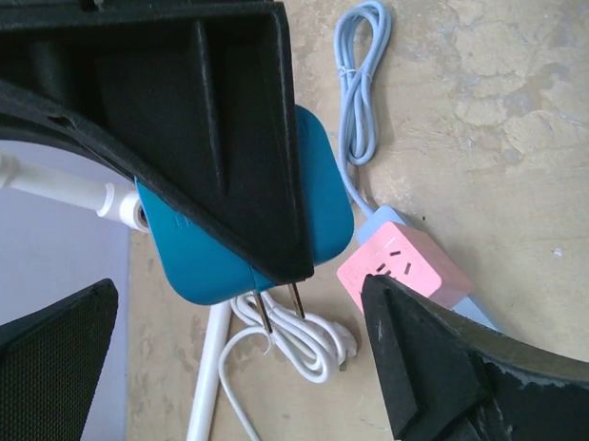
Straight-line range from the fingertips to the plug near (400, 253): 16.0cm.
